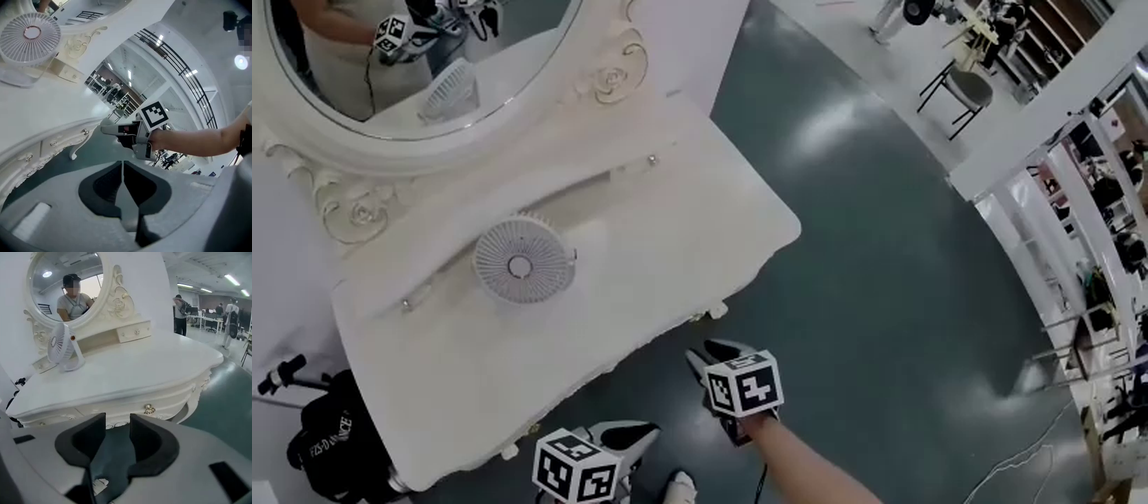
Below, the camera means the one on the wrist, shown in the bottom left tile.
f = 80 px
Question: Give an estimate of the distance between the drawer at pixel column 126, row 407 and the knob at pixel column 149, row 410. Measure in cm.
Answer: about 6.4 cm

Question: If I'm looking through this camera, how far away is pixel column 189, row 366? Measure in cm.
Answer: about 18.6 cm

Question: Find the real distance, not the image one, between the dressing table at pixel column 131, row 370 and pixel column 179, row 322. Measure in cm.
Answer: about 381.9 cm

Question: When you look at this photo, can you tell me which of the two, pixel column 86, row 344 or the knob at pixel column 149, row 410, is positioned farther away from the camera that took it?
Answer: pixel column 86, row 344

